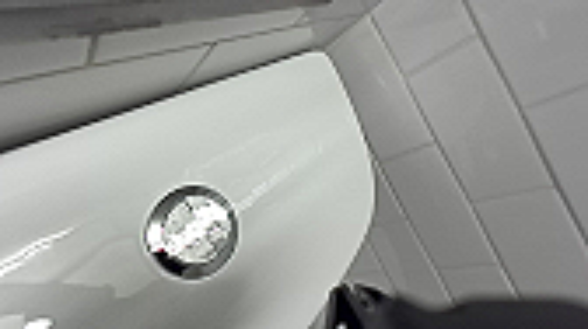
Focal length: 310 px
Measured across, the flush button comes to five centimetres.
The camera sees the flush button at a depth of twenty centimetres.
